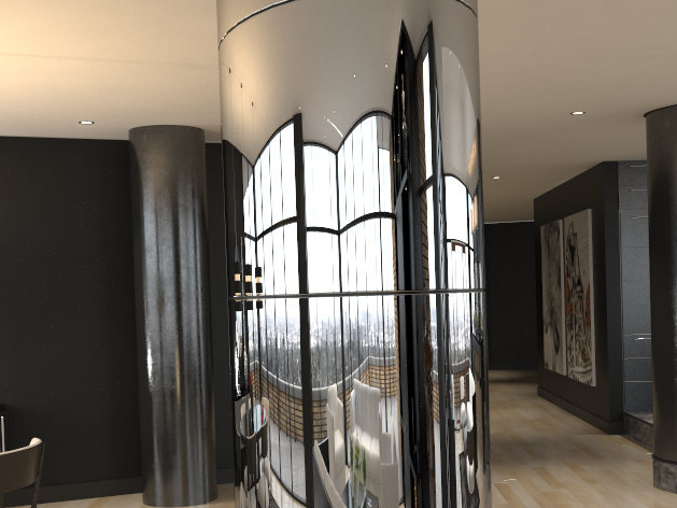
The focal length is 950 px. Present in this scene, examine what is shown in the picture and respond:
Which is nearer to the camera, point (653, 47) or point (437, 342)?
point (437, 342)

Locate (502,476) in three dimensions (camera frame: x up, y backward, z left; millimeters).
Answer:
(-1771, -7444, -1304)

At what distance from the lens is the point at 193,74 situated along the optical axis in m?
5.39

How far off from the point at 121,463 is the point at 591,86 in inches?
173

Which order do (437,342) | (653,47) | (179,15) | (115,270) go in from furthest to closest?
(115,270) > (653,47) > (179,15) > (437,342)

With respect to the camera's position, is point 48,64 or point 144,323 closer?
point 48,64

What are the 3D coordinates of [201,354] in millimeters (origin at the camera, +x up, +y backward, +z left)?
(-734, -6902, 993)

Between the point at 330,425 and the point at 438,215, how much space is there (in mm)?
469

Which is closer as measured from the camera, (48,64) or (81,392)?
(48,64)

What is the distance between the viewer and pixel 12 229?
280 inches

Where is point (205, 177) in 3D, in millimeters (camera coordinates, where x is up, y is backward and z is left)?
(562, -7086, 982)

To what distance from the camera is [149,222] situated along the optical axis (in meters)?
6.86

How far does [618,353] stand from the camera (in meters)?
9.39

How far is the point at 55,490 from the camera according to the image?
708 centimetres

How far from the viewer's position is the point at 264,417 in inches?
79.1

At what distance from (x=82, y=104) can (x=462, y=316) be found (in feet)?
15.4

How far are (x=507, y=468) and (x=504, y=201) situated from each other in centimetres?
636

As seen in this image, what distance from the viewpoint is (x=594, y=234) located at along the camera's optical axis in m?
9.85

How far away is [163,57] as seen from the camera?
16.4 feet

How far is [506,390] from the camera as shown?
13917mm

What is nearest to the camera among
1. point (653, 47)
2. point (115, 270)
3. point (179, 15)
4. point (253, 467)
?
point (253, 467)

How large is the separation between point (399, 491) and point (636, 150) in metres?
7.58

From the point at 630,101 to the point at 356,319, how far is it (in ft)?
16.9
